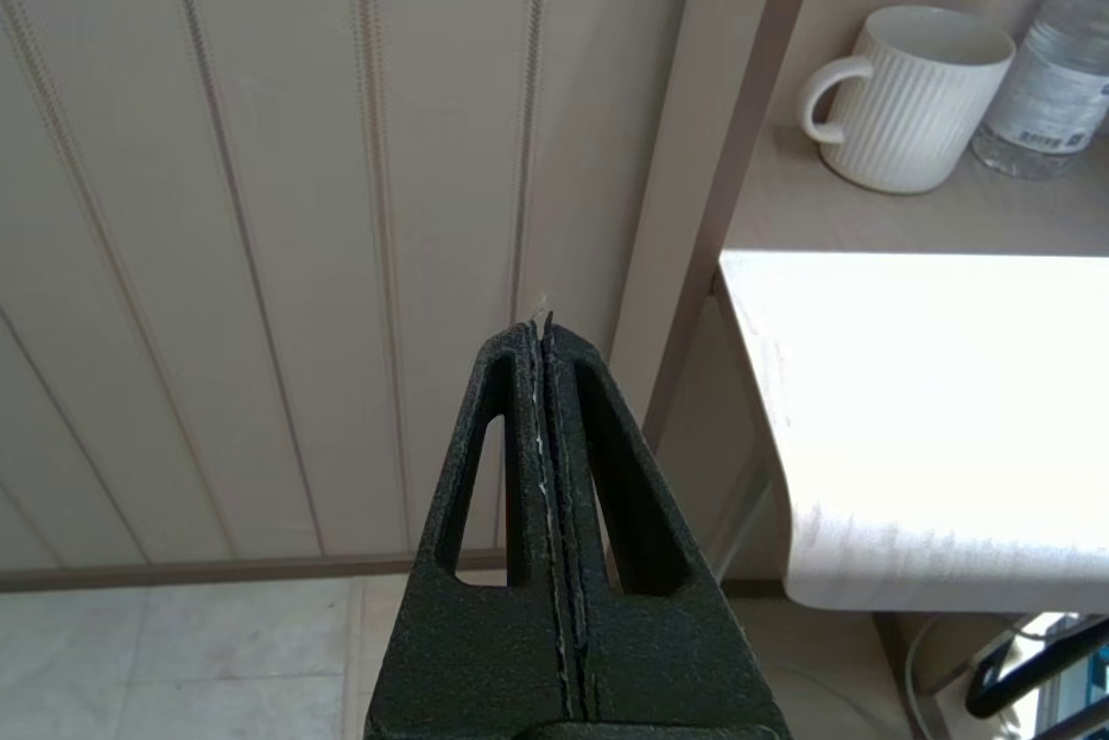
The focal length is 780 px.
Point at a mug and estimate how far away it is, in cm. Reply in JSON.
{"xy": [919, 74], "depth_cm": 47.7}
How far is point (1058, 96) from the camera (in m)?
0.509
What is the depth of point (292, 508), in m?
1.004
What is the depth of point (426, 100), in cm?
60.8
